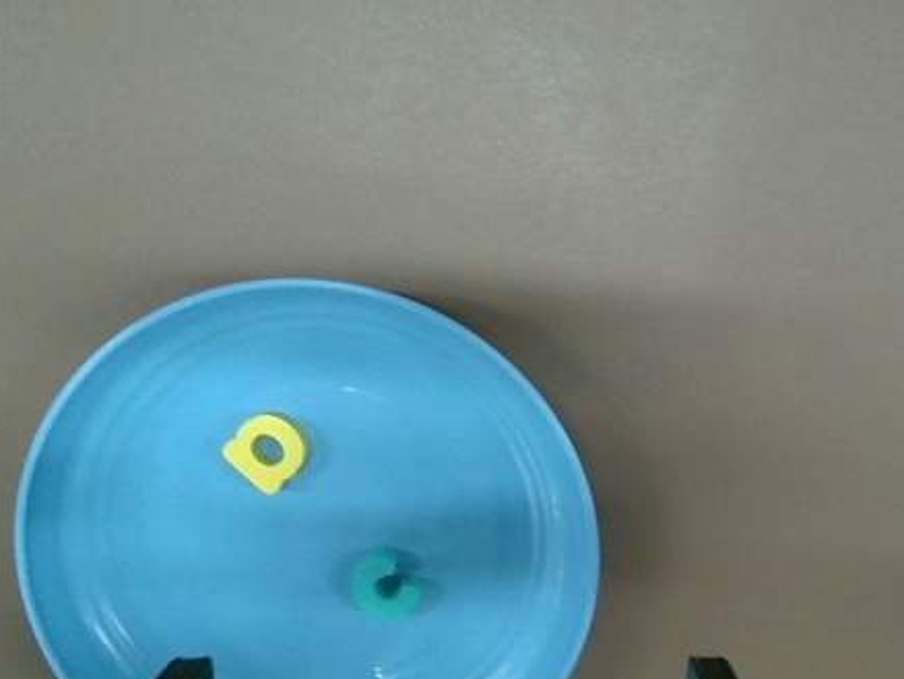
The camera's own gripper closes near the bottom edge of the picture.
fingertip distance (the blue plate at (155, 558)) (inches) ... 6.6
